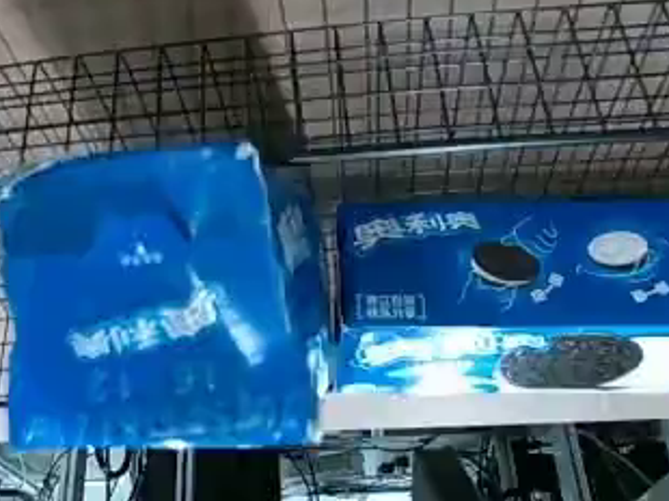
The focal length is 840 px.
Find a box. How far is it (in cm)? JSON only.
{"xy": [467, 294], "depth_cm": 29.3}
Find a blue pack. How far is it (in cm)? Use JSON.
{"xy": [165, 290], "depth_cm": 20.4}
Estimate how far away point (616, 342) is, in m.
0.291
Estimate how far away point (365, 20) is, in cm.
25.5
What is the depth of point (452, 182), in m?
0.320
